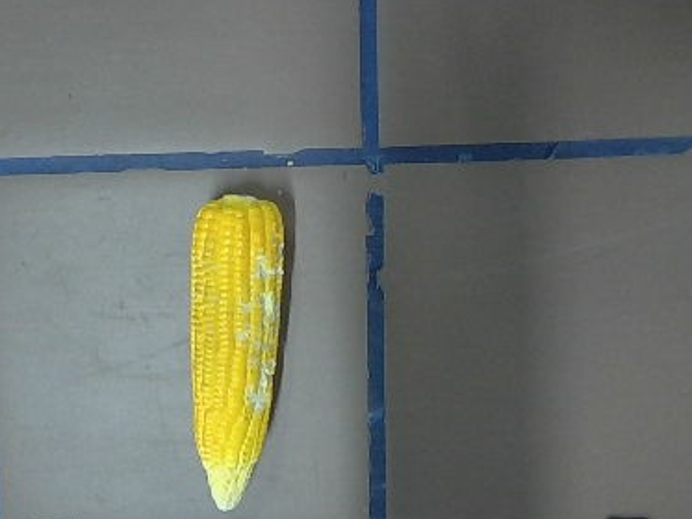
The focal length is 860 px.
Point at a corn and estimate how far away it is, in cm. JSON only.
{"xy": [238, 228], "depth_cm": 46.0}
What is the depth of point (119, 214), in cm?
50.2
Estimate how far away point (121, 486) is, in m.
0.53
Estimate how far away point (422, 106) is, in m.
0.49
